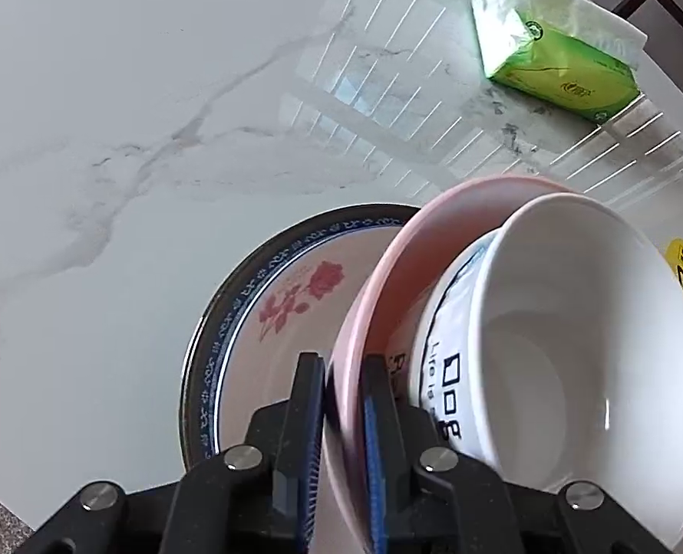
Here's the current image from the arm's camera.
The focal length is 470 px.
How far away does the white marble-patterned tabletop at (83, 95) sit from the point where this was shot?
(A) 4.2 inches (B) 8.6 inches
(B) 8.6 inches
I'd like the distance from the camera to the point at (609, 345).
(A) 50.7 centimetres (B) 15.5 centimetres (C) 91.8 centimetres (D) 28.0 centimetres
(B) 15.5 centimetres
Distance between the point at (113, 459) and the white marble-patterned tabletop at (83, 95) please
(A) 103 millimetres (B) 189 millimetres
(B) 189 millimetres
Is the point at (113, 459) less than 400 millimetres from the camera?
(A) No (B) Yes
(B) Yes
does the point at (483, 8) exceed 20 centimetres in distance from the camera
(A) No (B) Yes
(B) Yes
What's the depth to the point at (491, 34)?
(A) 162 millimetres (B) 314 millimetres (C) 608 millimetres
(B) 314 millimetres
